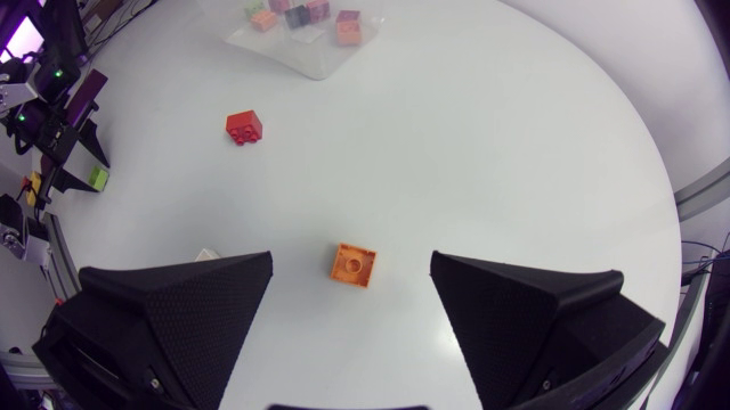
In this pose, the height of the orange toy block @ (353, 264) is two centimetres.
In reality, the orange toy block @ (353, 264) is three centimetres wide.
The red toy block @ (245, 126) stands three centimetres high.
